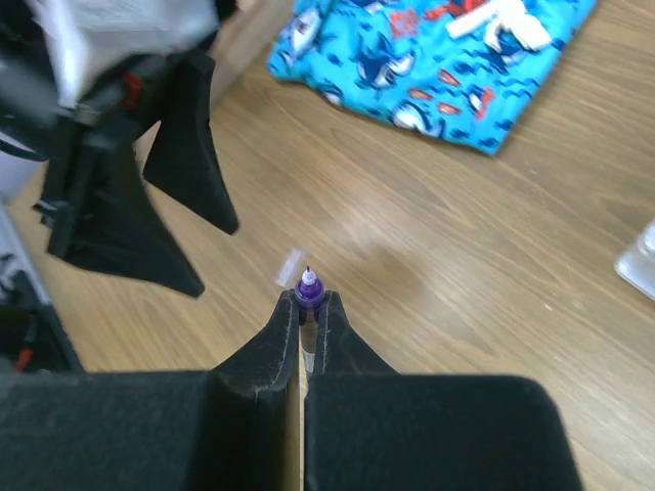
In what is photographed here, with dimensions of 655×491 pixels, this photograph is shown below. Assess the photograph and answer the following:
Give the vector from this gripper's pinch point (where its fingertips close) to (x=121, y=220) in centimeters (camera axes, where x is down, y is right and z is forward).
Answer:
(-3.4, -10.2, 5.8)

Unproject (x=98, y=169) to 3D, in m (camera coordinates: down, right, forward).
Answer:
(-0.036, -0.106, 0.183)

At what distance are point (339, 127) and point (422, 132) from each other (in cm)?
9.8

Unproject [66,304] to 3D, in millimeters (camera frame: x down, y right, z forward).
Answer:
(74, -344, 517)

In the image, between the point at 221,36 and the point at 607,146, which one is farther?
the point at 221,36

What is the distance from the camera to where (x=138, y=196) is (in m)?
0.198

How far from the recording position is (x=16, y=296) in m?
0.543

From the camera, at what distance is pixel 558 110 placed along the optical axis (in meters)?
0.342

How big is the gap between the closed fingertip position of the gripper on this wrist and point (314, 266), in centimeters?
24.2

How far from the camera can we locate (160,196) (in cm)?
50.8

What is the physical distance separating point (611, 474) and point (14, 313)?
627mm

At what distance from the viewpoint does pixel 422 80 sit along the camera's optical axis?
14.04 inches

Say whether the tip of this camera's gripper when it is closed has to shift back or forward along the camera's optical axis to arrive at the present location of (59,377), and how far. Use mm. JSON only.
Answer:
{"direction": "back", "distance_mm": 114}

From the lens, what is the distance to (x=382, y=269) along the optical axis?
363 millimetres

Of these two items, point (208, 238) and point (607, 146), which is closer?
point (607, 146)

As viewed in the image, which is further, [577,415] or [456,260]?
[456,260]

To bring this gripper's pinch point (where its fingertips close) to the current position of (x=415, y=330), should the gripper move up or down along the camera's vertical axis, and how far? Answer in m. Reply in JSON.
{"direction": "down", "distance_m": 0.050}

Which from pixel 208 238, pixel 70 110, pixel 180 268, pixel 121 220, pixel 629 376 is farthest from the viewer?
pixel 208 238

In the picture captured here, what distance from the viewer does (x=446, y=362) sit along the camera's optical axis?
32.0 cm

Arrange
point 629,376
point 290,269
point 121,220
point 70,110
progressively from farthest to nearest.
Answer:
point 290,269
point 629,376
point 121,220
point 70,110

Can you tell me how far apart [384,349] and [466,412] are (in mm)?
320

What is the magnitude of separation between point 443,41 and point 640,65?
6.33 inches

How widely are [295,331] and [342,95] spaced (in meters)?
0.349

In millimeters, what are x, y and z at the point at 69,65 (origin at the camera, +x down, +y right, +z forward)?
(-77, -111, 168)

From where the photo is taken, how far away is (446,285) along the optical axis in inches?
13.26

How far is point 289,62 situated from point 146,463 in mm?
467

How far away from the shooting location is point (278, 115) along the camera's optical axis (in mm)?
467
